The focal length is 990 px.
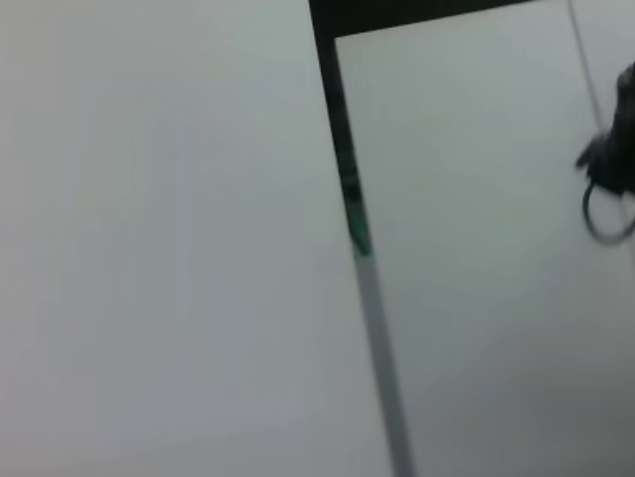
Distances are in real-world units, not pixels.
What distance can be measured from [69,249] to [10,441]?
17.0 centimetres

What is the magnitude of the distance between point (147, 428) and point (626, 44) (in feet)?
3.187

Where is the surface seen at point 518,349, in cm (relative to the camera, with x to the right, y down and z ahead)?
(26.4, 14.5, 132.1)

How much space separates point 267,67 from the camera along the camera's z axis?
0.928 m

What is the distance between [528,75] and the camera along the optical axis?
1468mm

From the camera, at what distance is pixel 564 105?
1.444m

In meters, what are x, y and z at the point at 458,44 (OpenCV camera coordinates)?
(0.213, -0.294, 1.498)

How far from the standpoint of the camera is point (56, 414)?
0.851 m

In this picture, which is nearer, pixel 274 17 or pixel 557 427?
pixel 274 17

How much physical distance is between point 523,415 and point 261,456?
1.810 ft

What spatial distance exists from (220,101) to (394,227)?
51.0 centimetres

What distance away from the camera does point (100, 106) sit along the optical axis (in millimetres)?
917

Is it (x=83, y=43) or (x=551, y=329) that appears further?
(x=551, y=329)

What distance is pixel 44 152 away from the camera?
90.5 centimetres

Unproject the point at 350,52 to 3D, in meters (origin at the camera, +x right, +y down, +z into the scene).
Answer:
(0.051, -0.283, 1.497)

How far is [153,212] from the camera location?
89.3cm

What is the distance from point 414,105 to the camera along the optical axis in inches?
57.34

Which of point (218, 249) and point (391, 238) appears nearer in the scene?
point (218, 249)

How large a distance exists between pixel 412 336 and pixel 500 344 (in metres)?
0.115

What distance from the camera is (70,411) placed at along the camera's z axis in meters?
0.852

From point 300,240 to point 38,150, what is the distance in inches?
10.05
